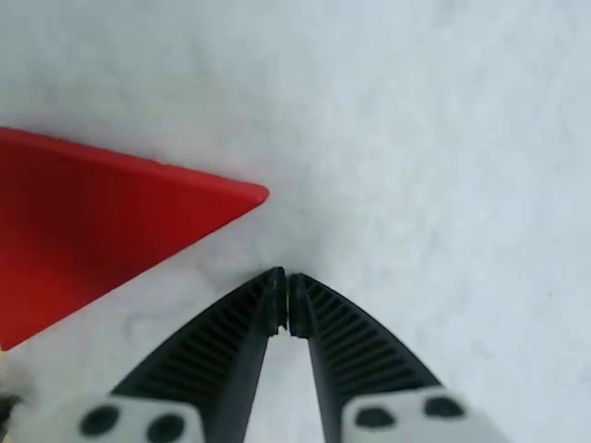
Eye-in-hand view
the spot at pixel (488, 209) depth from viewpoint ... 0.10 metres.
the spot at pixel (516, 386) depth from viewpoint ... 0.13 metres.
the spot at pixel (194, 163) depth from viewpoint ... 0.10 metres.
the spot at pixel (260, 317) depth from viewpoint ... 0.10 metres.
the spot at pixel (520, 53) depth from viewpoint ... 0.09 metres.
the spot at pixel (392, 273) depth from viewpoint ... 0.11 metres.
